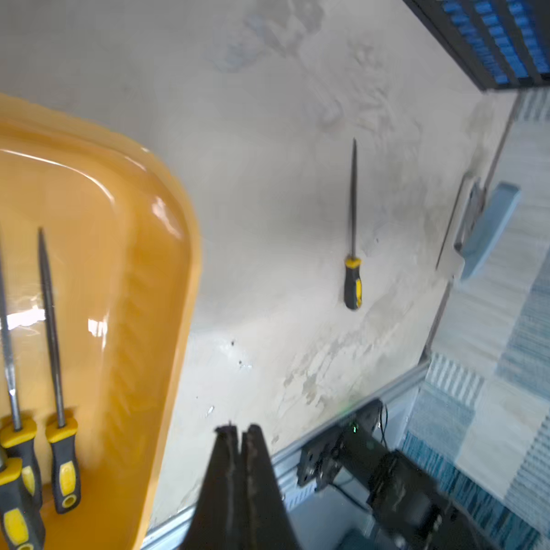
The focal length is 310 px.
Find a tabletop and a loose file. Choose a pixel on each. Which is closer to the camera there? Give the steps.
Tabletop: at (269, 96), depth ≈ 21.5 cm
Loose file: at (352, 229), depth ≈ 32.2 cm
Compare the depths: 21.5 < 32.2
Answer: tabletop
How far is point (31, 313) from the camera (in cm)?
16.4
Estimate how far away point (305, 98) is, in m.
0.235
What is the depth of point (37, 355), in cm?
17.2
